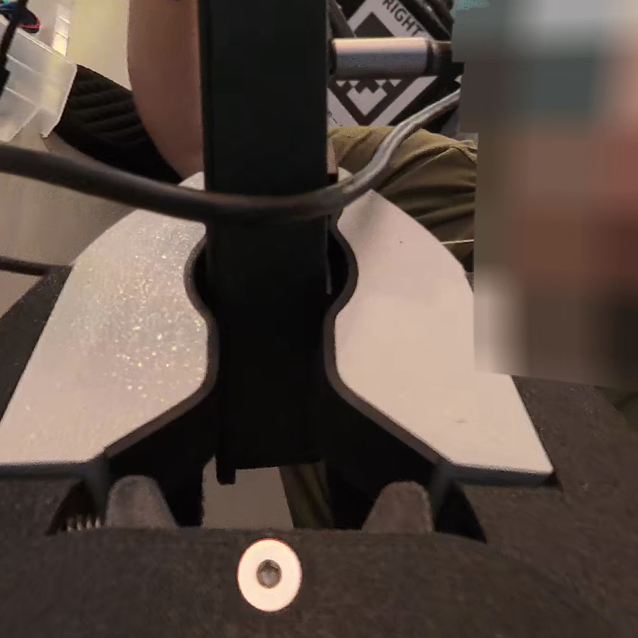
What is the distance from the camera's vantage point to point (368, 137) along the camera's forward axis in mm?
508

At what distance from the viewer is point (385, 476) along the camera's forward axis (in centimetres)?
7.6

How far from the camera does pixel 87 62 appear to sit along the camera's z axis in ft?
1.73

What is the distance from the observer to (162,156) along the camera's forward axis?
47.7 cm

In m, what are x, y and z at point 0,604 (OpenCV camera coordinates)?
(-0.029, 0.025, 0.051)

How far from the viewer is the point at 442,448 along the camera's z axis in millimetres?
71

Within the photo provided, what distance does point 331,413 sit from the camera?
7.7 centimetres

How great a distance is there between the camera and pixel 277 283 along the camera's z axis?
0.303 feet

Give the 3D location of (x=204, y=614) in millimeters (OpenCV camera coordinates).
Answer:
(-11, 25, 53)

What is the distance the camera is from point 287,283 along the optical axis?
0.304 ft

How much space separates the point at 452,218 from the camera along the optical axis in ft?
1.59
